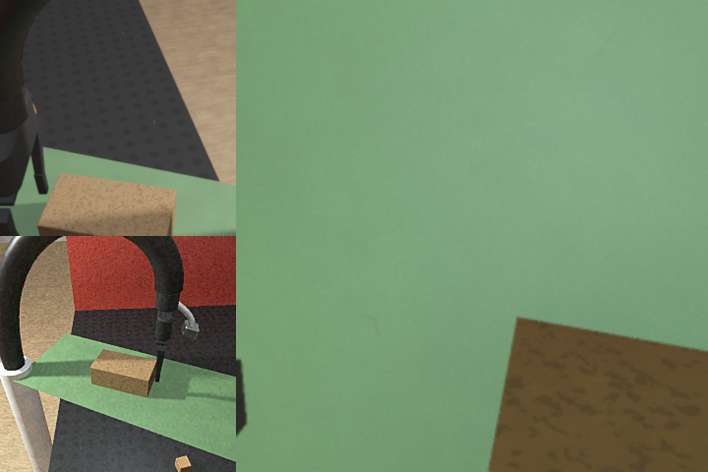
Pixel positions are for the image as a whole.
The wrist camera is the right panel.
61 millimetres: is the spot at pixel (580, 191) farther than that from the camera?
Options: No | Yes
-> Yes
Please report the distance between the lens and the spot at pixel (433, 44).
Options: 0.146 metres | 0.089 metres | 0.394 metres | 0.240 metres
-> 0.146 metres
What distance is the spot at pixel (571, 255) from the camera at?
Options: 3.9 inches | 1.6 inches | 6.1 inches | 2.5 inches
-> 6.1 inches
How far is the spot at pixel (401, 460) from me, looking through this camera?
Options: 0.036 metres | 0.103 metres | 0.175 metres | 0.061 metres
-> 0.175 metres
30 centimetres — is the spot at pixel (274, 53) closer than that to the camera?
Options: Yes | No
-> Yes
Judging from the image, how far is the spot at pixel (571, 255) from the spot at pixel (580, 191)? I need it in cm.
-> 1.4 centimetres
